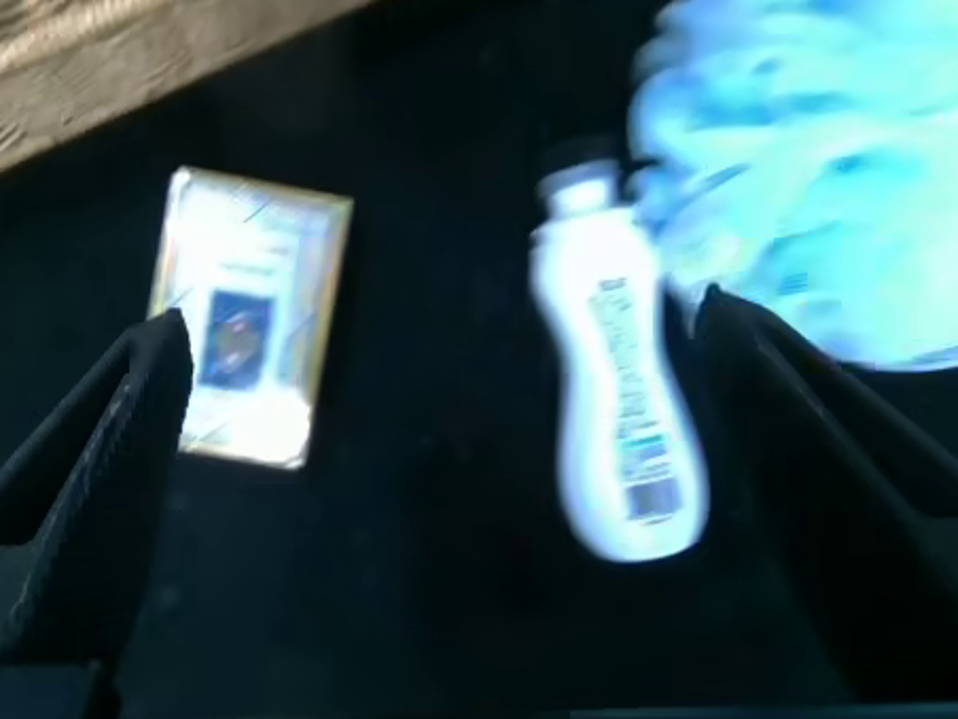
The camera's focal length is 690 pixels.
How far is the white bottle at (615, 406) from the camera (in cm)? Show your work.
True size ≈ 13.7 cm
Endpoints: (563, 170), (650, 559)
Apparent size = √((650 - 563)² + (559 - 170)²) = 399 px
Depth = focal length · true size / apparent size = 690 · 13.7 / 399 = 23.7 cm
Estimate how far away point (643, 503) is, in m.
0.23
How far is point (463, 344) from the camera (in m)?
0.26
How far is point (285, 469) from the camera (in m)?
0.26
